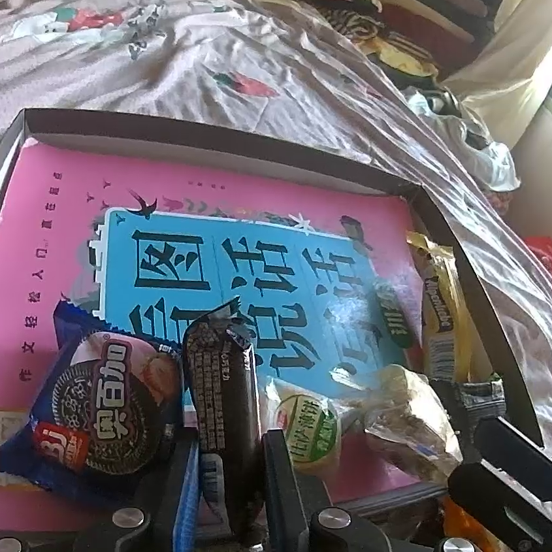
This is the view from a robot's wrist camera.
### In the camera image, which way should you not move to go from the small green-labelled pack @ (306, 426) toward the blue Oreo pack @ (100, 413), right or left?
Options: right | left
right

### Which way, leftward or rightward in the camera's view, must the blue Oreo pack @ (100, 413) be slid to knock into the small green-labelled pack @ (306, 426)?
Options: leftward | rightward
rightward

